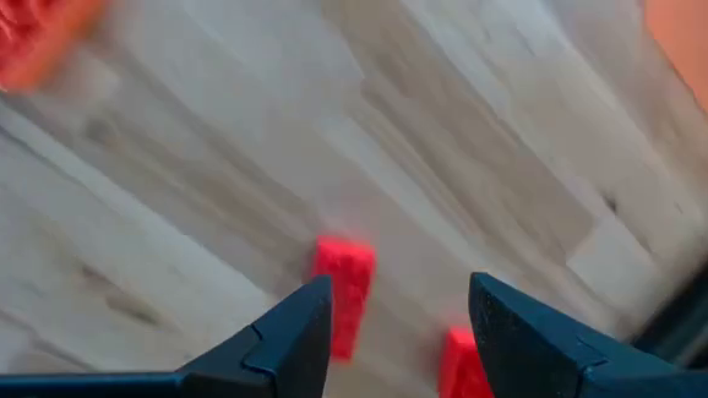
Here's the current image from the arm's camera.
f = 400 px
If a robot asked for the item further left, in the camera's view, chose wrongly, which did it take, the orange block @ (23, 31) or the red block @ (464, 390)?
Answer:
the red block
When the red block @ (464, 390) and the orange block @ (23, 31) are slid together sideways, which edge of the orange block @ (23, 31) makes contact, left or right?
Answer:
right
Which of the red block @ (464, 390) or the orange block @ (23, 31) would a ball rolled straight from the camera at constant speed take longer to hit, if aimed at each in turn?
Answer:
the red block
